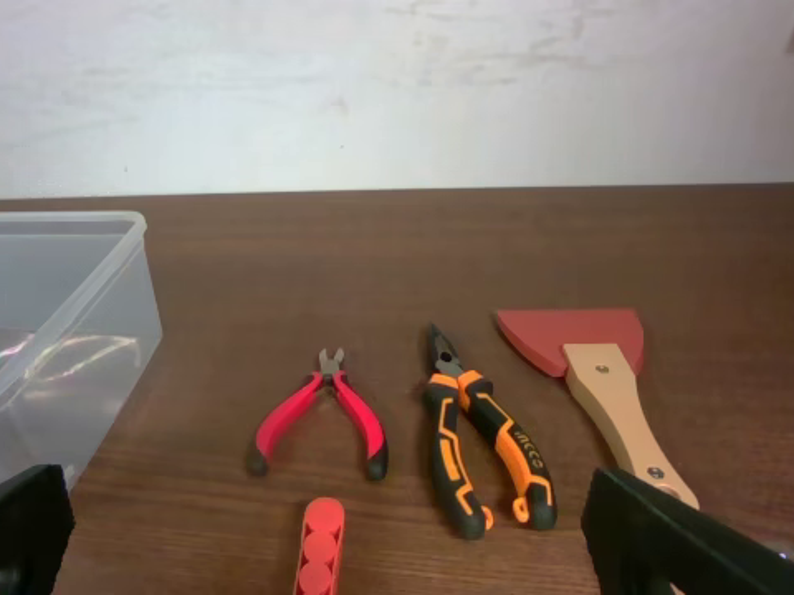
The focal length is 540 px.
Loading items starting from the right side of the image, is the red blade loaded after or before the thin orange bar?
before
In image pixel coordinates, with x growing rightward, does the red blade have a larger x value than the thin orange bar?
yes
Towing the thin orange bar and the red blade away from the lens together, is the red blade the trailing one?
no
